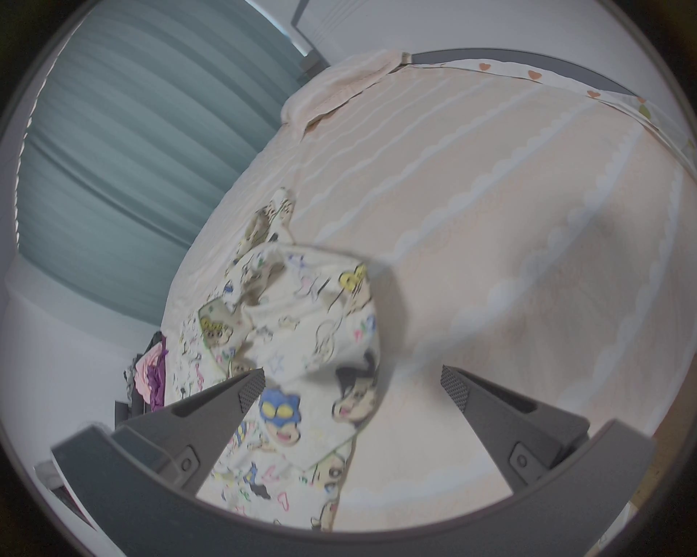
- How far does the camera sit from the point at <411, 224>? A rough figure will do.
- 15 centimeters.
- Which lies at the greater depth: the point at <300, 316> or the point at <193, 274>?
- The point at <193, 274>.
- Checking: how far is the point at <372, 349> from the point at <459, 267>? A rough figure will do.
- 8 centimeters.
- is the point at <459, 267> closer than 9 centimeters to the camera
(Y/N)
- N.
- Checking: how far is the point at <372, 349> from my camera right now? A rough figure will do.
- 11 centimeters.
